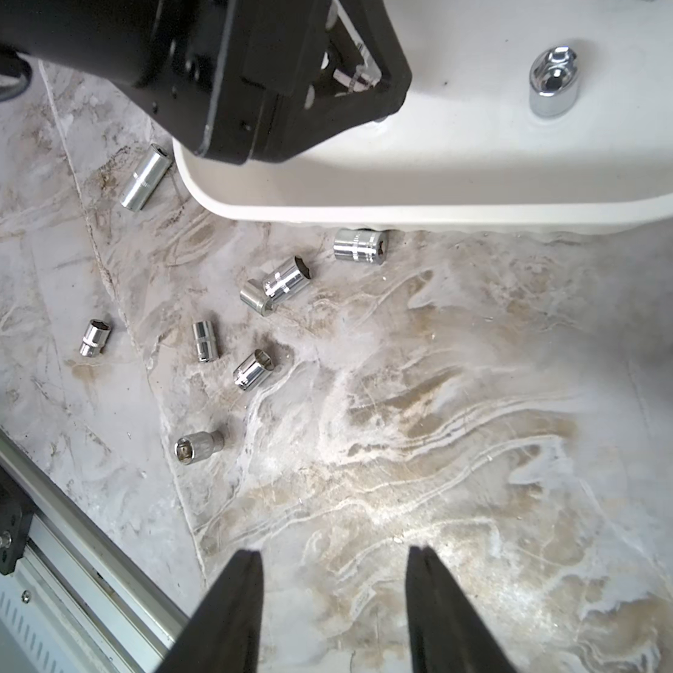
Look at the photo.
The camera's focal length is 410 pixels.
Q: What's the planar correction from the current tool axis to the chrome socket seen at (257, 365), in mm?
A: 49 millimetres left, then 36 millimetres down
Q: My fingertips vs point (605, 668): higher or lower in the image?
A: higher
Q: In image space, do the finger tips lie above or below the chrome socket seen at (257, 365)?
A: below
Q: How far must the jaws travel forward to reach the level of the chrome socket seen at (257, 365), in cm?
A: approx. 14.9 centimetres
